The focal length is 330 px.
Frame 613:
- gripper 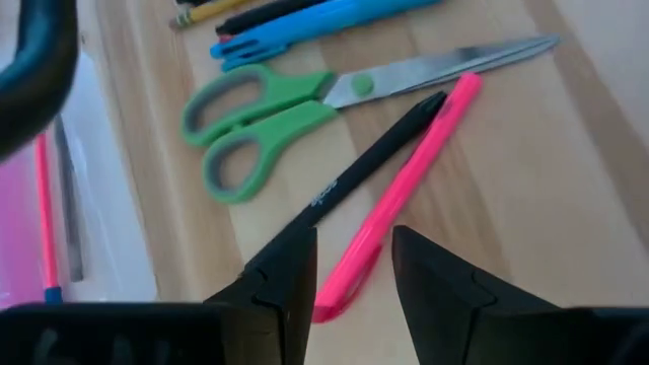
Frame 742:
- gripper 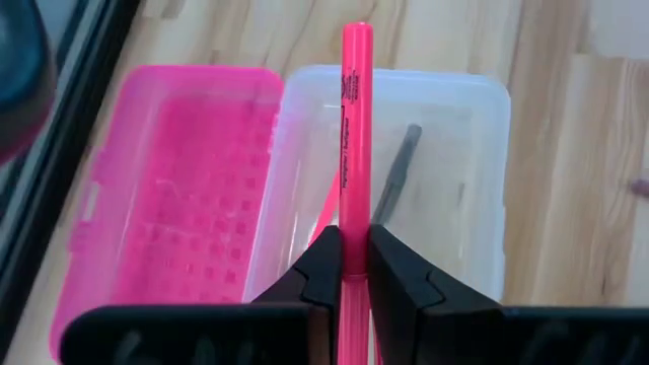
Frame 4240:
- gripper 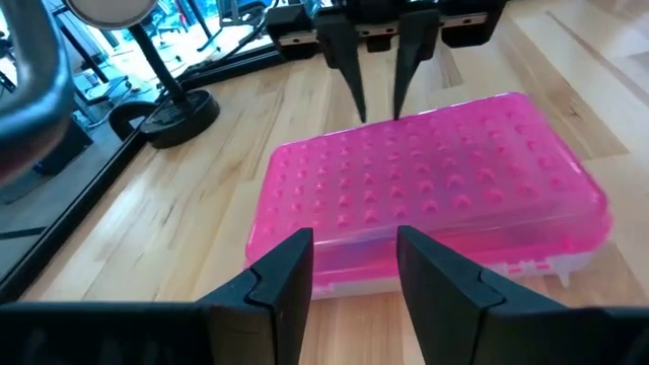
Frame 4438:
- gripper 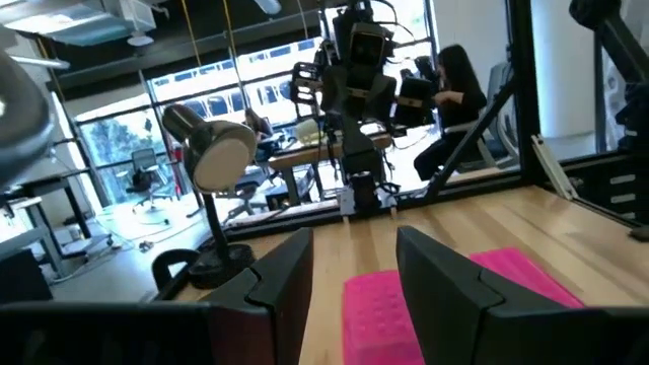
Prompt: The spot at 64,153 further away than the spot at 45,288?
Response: yes

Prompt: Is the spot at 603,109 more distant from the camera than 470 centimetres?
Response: no

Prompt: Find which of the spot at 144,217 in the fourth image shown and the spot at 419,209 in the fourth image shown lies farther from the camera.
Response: the spot at 144,217 in the fourth image shown

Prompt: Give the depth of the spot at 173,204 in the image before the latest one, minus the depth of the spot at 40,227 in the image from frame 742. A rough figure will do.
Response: 13 centimetres

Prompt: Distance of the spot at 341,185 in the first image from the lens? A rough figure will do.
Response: 16 centimetres

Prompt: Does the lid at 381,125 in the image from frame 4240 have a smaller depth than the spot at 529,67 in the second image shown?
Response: no

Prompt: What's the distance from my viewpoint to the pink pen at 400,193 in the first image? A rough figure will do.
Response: 15 centimetres

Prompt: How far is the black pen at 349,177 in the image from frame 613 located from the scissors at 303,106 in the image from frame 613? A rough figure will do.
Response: 4 centimetres

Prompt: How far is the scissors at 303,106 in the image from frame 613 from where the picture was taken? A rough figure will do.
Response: 17 centimetres

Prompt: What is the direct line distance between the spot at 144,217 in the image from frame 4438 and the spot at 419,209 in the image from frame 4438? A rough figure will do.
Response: 478 centimetres

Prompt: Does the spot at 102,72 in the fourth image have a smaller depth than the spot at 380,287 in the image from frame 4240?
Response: no

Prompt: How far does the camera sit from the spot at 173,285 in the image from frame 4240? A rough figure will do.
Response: 29 centimetres

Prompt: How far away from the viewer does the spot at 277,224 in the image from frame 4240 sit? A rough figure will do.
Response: 22 centimetres

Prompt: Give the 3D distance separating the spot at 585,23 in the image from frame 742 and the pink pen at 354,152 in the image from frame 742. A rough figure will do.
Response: 22 centimetres

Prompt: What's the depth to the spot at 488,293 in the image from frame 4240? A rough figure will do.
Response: 6 centimetres

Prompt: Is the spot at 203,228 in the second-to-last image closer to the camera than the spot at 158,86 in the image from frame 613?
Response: no

